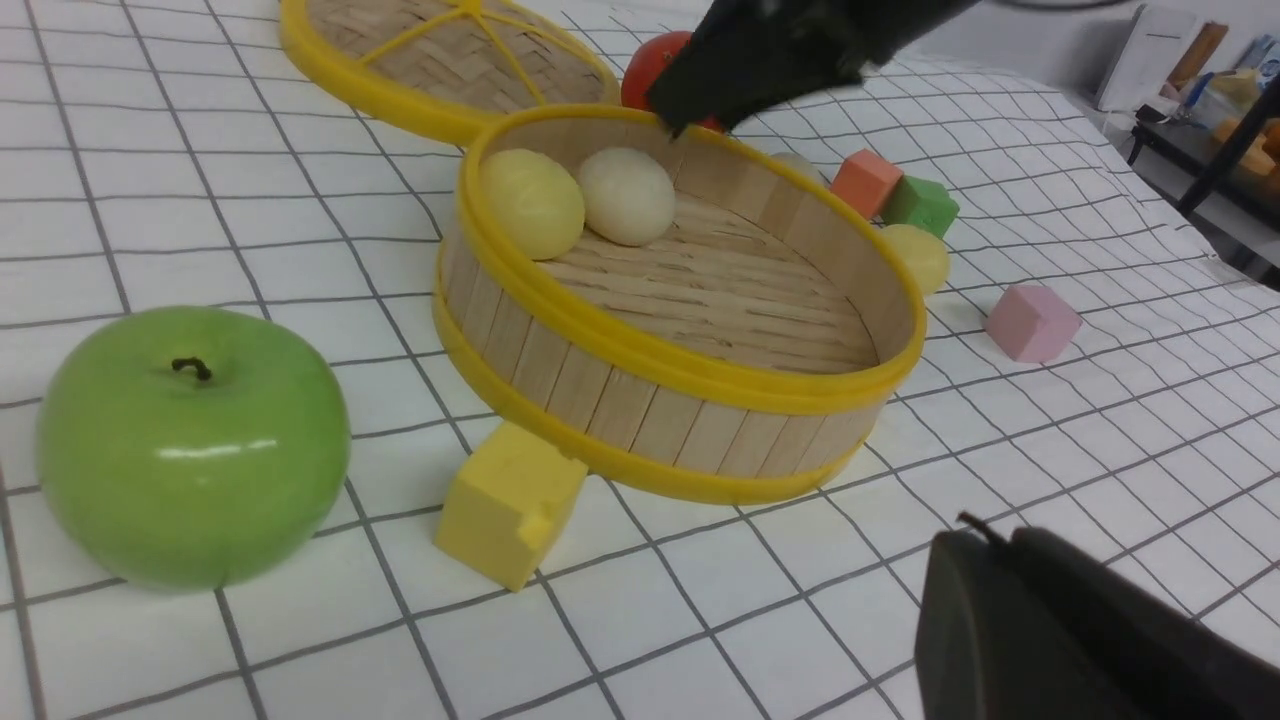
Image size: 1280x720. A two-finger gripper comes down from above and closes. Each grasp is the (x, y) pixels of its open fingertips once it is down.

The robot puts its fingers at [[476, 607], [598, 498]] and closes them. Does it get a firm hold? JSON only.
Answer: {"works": true}

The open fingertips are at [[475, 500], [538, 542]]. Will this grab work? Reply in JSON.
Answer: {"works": false, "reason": "too_narrow"}

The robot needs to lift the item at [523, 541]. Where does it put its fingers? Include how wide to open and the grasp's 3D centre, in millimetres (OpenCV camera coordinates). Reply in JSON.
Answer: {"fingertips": [[434, 481], [579, 562]], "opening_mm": 57, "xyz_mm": [-47, 51, 308]}

